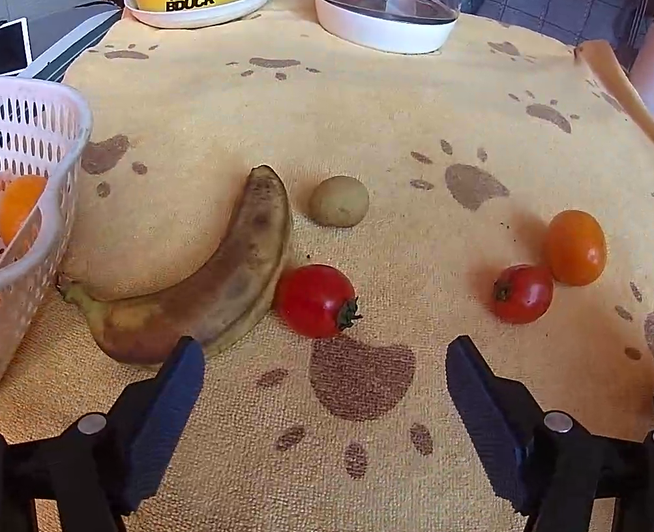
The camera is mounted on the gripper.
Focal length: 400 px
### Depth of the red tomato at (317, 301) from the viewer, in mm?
148 millimetres.

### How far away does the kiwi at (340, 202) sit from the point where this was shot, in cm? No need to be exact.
19 centimetres.

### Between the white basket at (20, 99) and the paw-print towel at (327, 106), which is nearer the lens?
The white basket.

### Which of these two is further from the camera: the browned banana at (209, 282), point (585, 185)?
Point (585, 185).

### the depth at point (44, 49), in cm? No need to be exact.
111 centimetres.

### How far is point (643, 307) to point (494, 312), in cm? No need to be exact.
11 centimetres.

